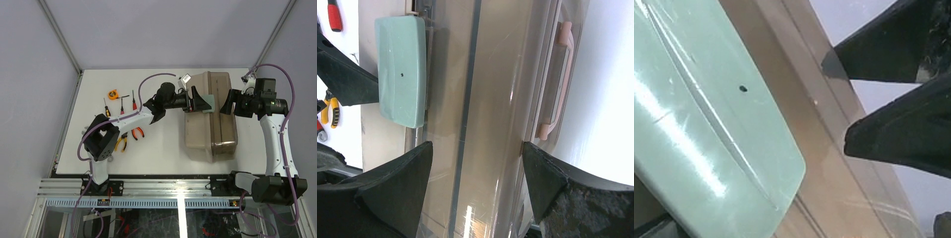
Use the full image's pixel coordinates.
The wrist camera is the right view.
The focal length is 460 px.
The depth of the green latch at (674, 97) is 5 inches.
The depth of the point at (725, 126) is 5 inches.
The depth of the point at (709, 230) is 5 inches.
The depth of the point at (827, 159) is 9 inches.
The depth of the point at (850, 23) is 23 inches.
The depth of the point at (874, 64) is 10 inches.
